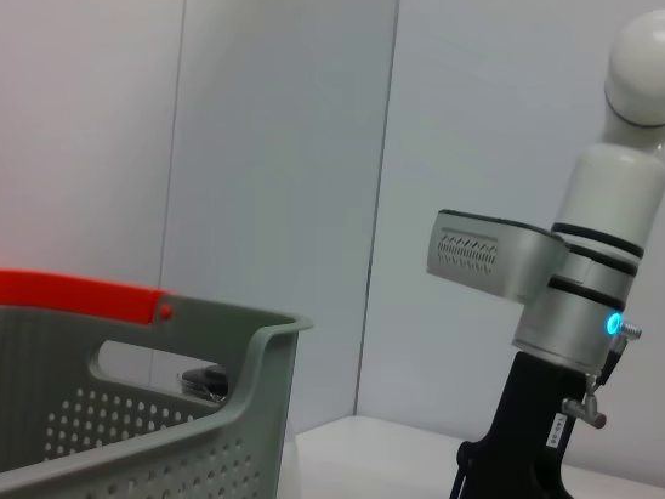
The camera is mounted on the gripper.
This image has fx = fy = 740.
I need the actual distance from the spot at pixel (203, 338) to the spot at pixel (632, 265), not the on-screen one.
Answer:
27.9 cm
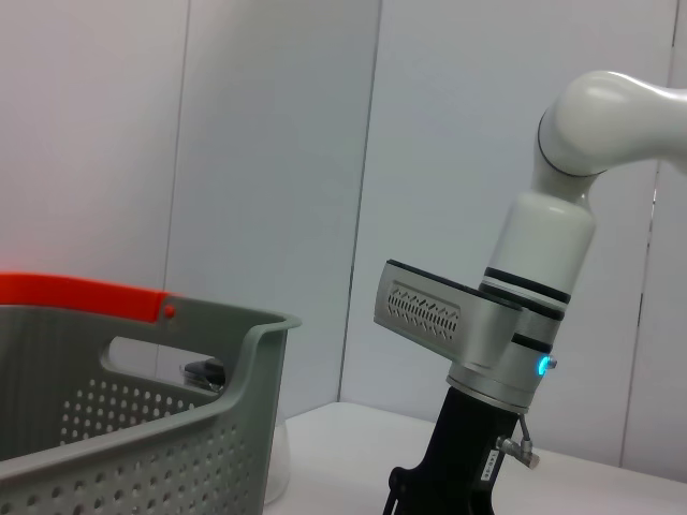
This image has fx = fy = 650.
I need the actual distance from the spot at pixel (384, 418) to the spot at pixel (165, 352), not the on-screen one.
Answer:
37.4 cm
